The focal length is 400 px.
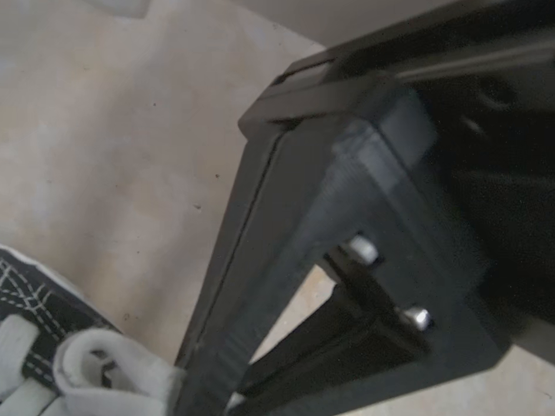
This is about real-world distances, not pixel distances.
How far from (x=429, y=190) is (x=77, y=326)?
4.02 inches

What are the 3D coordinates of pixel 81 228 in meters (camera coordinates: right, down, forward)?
(-0.084, 0.008, 0.156)

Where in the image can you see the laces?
[106,370]

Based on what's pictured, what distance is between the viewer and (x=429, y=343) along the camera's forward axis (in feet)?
0.293

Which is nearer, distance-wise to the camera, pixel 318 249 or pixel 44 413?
pixel 318 249

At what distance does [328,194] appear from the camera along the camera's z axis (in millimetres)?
70

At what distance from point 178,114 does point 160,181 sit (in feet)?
0.124

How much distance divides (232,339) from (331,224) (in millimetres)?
28

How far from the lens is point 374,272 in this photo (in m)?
0.081

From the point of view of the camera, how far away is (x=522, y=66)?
5.7 cm

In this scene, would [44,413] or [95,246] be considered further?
[95,246]

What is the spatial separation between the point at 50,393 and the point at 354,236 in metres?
0.095

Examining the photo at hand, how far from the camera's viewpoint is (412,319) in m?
0.087

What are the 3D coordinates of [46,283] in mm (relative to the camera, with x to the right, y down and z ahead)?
(-75, 23, 116)

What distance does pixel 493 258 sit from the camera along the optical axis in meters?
0.086

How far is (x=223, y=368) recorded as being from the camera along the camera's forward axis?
78 mm

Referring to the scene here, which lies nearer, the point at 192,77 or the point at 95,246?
the point at 95,246

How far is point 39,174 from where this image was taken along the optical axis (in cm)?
15.7
